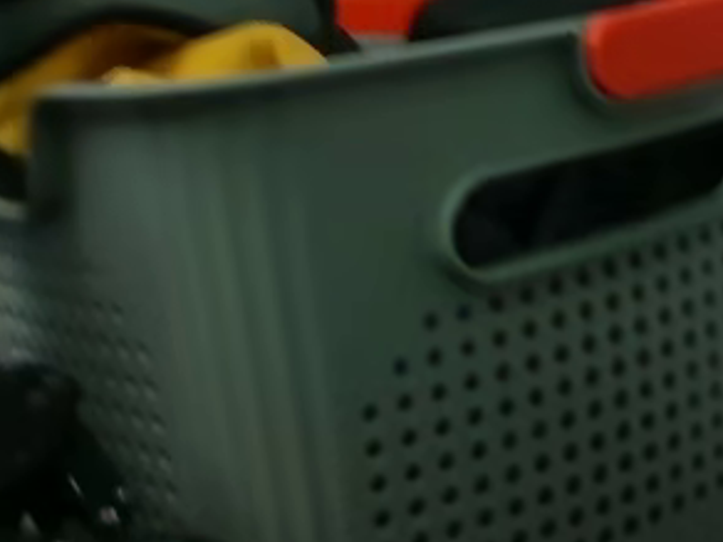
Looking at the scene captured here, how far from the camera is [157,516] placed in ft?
1.44

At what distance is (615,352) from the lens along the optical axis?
0.44 m

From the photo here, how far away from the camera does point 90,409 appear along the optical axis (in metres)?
0.46

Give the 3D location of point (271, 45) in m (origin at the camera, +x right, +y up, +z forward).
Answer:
(-0.033, 0.082, 0.544)

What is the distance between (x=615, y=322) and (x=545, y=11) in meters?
0.10

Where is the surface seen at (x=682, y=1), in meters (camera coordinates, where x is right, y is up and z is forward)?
(0.091, 0.077, 0.419)

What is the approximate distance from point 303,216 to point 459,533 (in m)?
0.11

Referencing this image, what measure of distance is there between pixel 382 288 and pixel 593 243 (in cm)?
6.9

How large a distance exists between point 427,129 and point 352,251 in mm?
37

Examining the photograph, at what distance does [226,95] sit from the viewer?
367mm

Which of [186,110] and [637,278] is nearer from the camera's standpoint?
[186,110]

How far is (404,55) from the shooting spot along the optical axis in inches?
14.88

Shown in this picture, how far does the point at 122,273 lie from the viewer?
41.6cm

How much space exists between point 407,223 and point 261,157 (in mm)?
43

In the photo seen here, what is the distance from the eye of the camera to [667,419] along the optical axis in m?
0.46

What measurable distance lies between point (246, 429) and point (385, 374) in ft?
0.13

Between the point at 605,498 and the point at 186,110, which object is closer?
the point at 186,110

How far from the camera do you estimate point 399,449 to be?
40.7cm

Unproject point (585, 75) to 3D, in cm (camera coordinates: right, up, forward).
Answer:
(6.0, 5.3, 39.9)

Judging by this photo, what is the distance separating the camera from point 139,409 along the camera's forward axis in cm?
43.1
